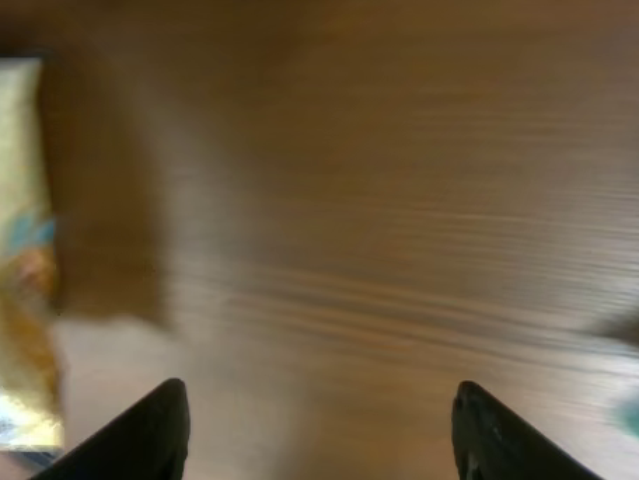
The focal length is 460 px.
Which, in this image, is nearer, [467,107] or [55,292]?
[467,107]

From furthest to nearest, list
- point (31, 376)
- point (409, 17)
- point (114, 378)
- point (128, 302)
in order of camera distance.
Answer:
point (114, 378), point (128, 302), point (31, 376), point (409, 17)

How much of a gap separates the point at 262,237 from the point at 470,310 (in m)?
0.10

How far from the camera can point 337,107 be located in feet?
0.57

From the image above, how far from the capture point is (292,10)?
16.2 cm

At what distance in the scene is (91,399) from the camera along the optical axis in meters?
0.34

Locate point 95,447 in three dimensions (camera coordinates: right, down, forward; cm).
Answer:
(-3.2, 3.0, 6.5)

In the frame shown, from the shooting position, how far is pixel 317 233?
20.3 cm

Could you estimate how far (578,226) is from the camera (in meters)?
0.17

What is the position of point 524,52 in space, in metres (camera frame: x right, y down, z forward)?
(0.066, -0.060, 0.145)

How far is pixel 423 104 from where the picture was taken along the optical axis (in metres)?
0.16

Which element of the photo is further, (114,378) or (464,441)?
(114,378)

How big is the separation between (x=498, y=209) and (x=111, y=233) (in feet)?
0.64

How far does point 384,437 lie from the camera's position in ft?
0.83

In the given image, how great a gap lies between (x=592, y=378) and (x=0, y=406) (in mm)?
284

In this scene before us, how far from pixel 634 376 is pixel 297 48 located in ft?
0.62

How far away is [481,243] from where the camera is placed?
7.11 inches

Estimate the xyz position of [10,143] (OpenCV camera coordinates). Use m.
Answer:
(-0.144, -0.045, 0.210)

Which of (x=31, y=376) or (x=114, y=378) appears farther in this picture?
(x=114, y=378)

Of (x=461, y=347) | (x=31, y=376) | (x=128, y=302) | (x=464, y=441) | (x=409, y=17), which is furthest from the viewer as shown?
(x=128, y=302)

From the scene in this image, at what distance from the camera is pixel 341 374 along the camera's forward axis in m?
0.24

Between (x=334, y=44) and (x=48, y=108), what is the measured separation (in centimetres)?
14.9

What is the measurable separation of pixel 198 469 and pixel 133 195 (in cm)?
22.1
